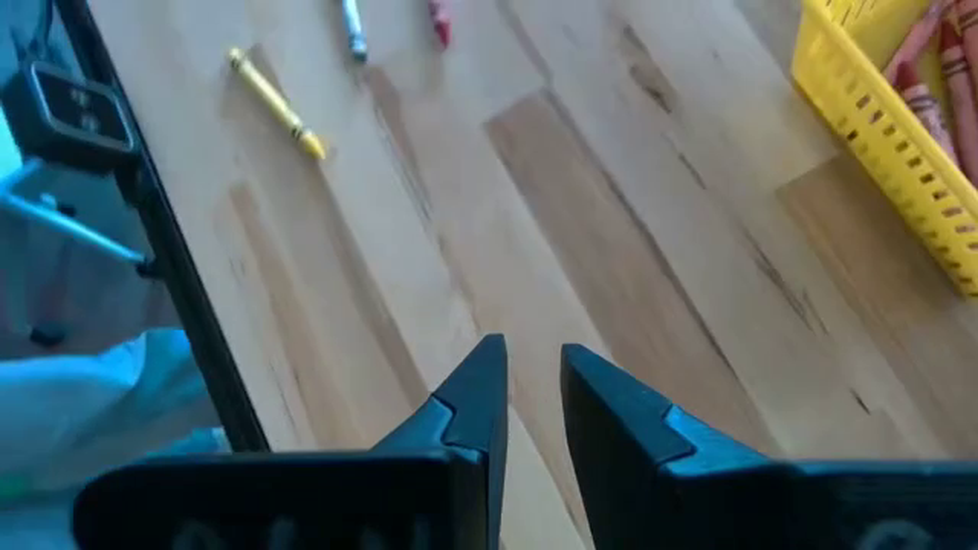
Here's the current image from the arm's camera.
wrist view, how much up or down to line the jaws with the yellow bin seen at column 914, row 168?
A: up by 30 millimetres
B: down by 30 millimetres
Answer: A
wrist view, how much up or down to line the jaws with the yellow crayon seen at column 303, row 136?
A: down by 32 millimetres
B: up by 32 millimetres
Answer: B
wrist view, how much up or down to line the jaws with the pink-red crayon seen at column 911, row 89?
A: down by 57 millimetres
B: up by 57 millimetres
Answer: B
If we only count the gripper's forward direction, how far is the yellow bin from the fingertips?
A: 178 millimetres
B: 387 millimetres
C: 82 millimetres
Answer: C
What's the lateral misalignment of the yellow crayon seen at column 303, row 136 relative to the jaws?
A: left by 118 millimetres
B: right by 118 millimetres
Answer: A
How far does the hand have to reach forward to get level with the pink-red crayon seen at column 911, row 89?
A: 67 millimetres
B: 119 millimetres
Answer: B
What's the sideways correction so the jaws line up with the yellow bin?
A: left by 138 millimetres
B: right by 138 millimetres
Answer: B
How much does the wrist need to advance for the fingertips to be even with the yellow crayon seen at column 303, row 136?
A: 88 millimetres
B: 183 millimetres
C: 43 millimetres
Answer: B
